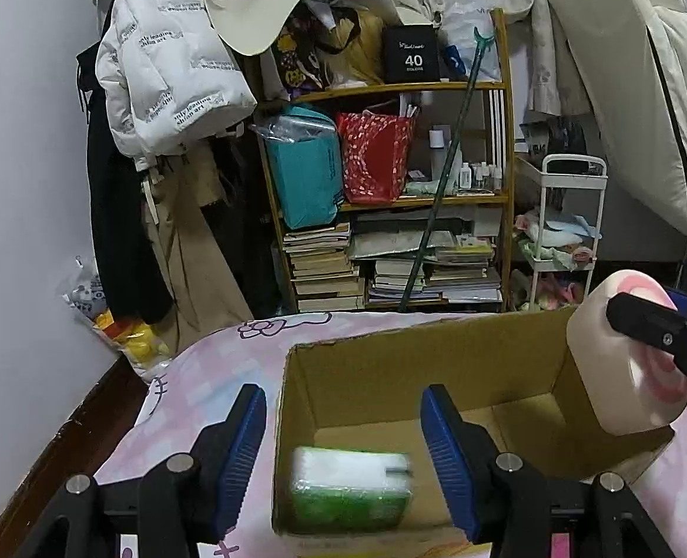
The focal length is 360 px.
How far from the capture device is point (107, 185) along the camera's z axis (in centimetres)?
77.4

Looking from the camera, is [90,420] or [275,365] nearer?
[275,365]

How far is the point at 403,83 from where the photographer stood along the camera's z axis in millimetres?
841

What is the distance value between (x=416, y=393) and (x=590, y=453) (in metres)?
0.17

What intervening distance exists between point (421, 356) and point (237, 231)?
0.93 metres

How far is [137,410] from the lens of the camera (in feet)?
3.49

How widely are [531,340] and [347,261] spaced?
2.674ft

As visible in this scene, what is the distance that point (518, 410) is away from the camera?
11.68 inches

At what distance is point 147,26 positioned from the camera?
0.54 metres

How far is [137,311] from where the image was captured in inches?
35.16

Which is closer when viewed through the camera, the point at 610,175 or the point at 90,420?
the point at 90,420

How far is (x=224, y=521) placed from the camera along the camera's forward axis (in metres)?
0.06

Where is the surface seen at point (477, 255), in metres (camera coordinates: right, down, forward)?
(0.405, -0.075, 1.048)

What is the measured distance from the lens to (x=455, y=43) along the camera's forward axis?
79.0 cm

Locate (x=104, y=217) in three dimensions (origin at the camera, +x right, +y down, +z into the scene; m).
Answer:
(-0.624, -0.170, 0.794)

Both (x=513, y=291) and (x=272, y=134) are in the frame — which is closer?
(x=272, y=134)

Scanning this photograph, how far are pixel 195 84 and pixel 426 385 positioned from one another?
2.144 feet

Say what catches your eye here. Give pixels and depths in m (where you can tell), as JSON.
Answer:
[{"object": "cardboard box", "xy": [408, 369], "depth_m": 0.282}, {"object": "pink bedsheet", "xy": [208, 381], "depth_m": 0.427}, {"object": "green tissue pack", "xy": [350, 490]}]
